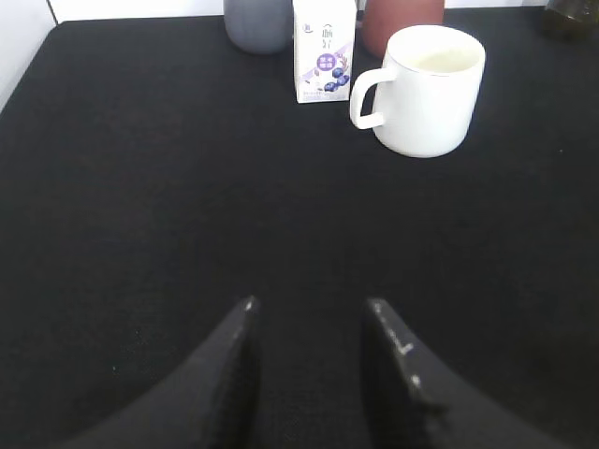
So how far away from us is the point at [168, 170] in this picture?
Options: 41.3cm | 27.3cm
41.3cm
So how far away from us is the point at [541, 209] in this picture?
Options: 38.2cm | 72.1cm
38.2cm
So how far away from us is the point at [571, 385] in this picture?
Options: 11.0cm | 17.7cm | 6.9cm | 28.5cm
28.5cm
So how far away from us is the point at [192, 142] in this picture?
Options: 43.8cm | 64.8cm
43.8cm
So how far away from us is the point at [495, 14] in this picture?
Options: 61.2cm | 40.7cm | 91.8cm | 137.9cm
61.2cm
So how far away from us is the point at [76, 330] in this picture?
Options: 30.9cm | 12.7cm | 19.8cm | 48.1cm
30.9cm
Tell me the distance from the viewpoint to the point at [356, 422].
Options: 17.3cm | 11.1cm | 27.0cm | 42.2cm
27.0cm
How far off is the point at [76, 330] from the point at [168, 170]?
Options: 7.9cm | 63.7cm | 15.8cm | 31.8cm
15.8cm
